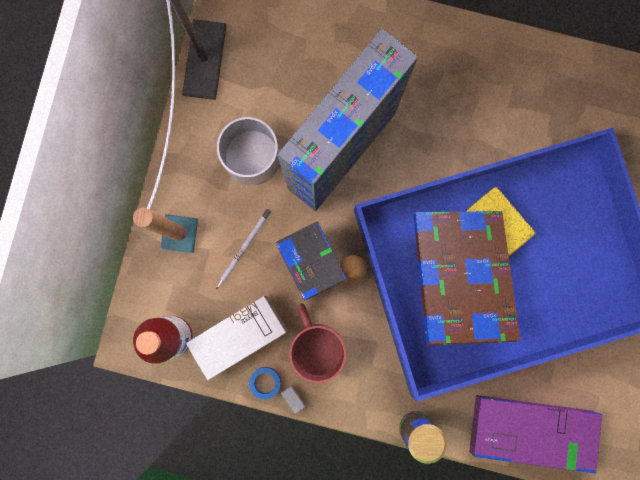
<question>How much extra depth does pixel (133, 381) have over the bottle at (162, 339) in m? Answer in JSON.</question>
<answer>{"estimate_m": 1.00}</answer>
<question>From this vantage point, how far off is the pen at (244, 247) in m? Answer in JSON.</question>
<answer>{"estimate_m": 1.21}</answer>
<question>Compute the depth of the block at (293, 399) in camera coordinates. Give it in m. Answer in JSON.</question>
<answer>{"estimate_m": 1.17}</answer>
